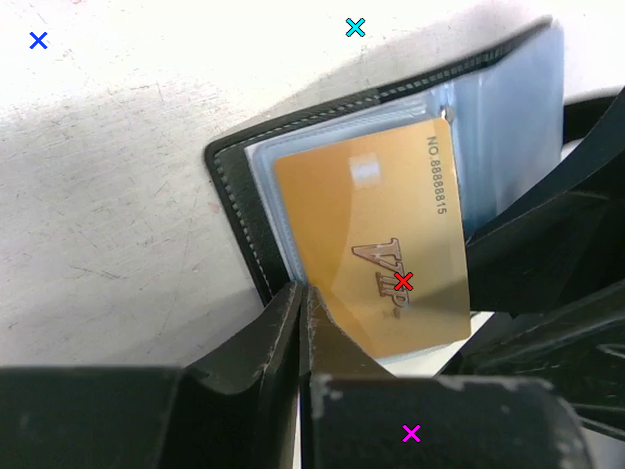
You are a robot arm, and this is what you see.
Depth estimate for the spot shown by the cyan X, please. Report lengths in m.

0.157 m

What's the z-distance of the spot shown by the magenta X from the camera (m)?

0.031 m

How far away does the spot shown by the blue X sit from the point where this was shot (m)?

0.098 m

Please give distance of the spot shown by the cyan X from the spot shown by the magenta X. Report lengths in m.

0.155 m

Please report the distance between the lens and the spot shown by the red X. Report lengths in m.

0.154 m

